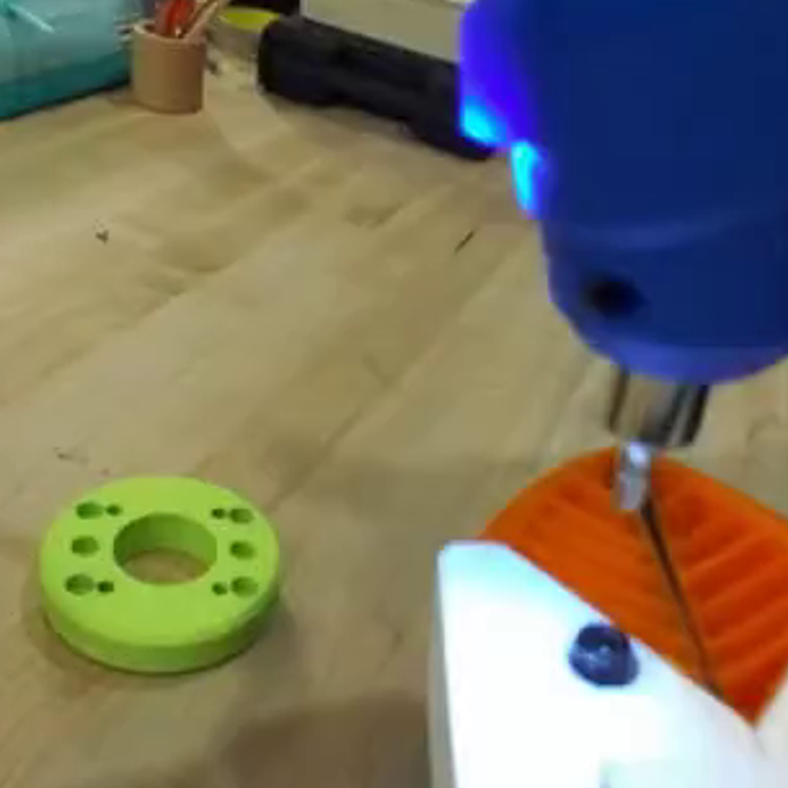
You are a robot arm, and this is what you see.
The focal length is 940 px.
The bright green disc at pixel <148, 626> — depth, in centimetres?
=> 32.1cm
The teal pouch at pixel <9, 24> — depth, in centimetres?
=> 67.0cm
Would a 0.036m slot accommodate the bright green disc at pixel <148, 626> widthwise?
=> nope
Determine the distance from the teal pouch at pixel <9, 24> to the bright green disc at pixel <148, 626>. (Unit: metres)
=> 0.533m
